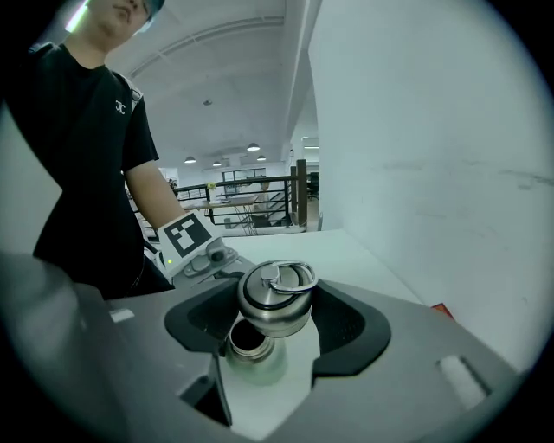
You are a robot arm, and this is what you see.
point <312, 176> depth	4.311 meters
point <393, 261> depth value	0.278 meters
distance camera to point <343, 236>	0.516 meters
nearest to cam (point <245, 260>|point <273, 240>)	point <245, 260>
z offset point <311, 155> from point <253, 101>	2.175 meters
